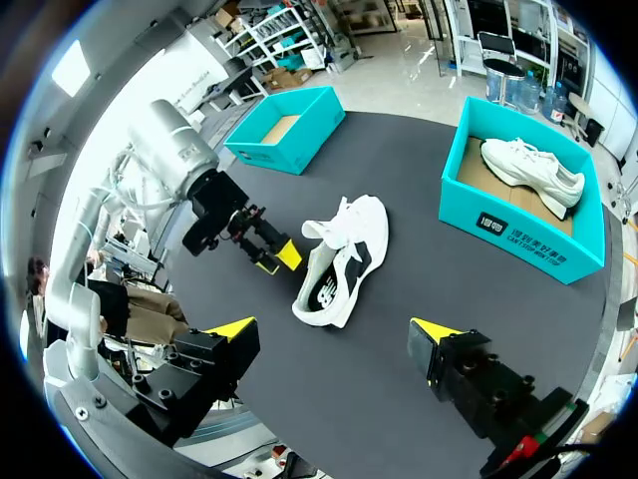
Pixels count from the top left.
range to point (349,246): 38.3 cm
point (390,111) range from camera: 167.6 cm
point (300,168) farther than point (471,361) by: 54.6 cm
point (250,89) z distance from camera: 270.4 cm
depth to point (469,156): 42.1 cm
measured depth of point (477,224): 32.9 cm
